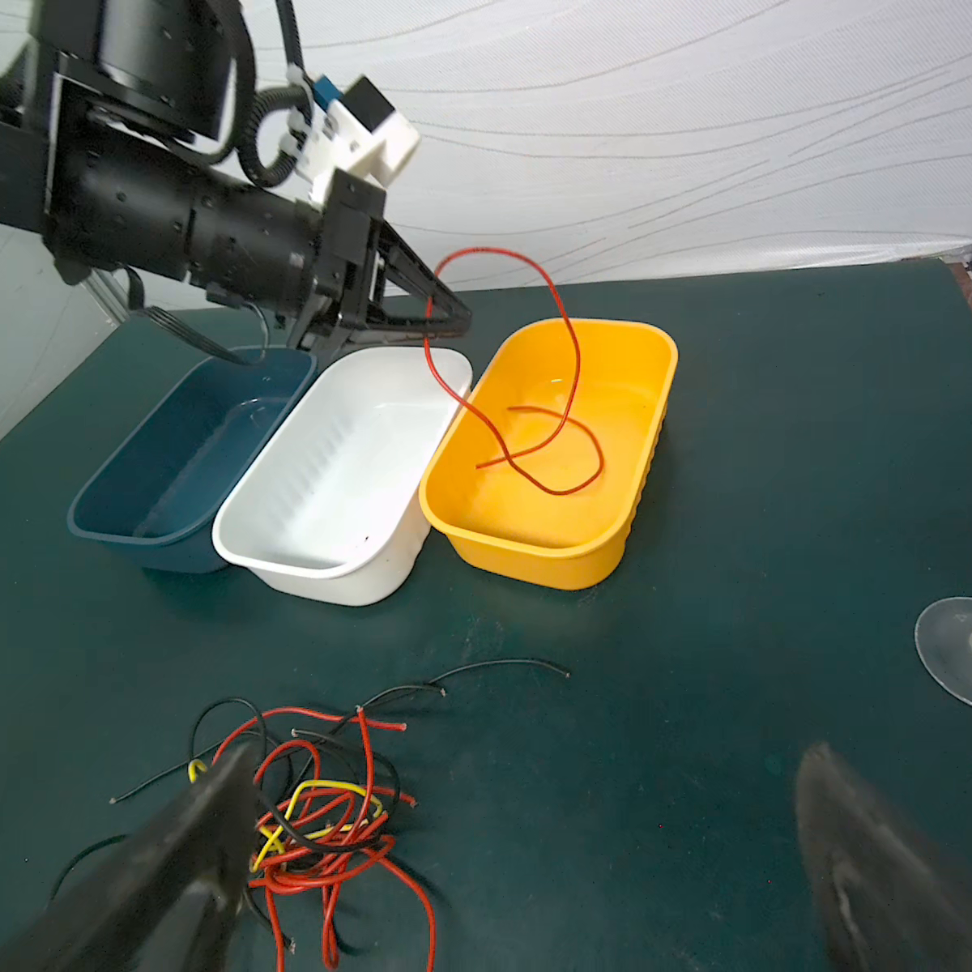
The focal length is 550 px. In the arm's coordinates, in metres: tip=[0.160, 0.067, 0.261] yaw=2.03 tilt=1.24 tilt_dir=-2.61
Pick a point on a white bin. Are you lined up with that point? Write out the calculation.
White bin: pixel (318, 521)
Spot straight below the gripper: (618, 942)
Gap right in the image ≈ -0.238 m
Gap up in the image ≈ 0.287 m
Image right, in the arm's axes = (cos(yaw), sin(yaw)) = (cos(2.03), sin(2.03)) = (-0.443, 0.896)
Image up, in the arm's axes = (-sin(yaw), cos(yaw)) = (-0.896, -0.443)
Move = gap right * image right + gap up * image up = -0.238 * (-0.443, 0.896) + 0.287 * (-0.896, -0.443) = (-0.152, -0.340) m
Target = tip + move = (0.160, 0.067) + (-0.152, -0.340) = (0.008, -0.273) m
Distance to move = sqrt((-0.152)^2 + (-0.340)^2) = 0.372 m
Lined up (within 0.02 m)? 0.372 >= 0.02, so no
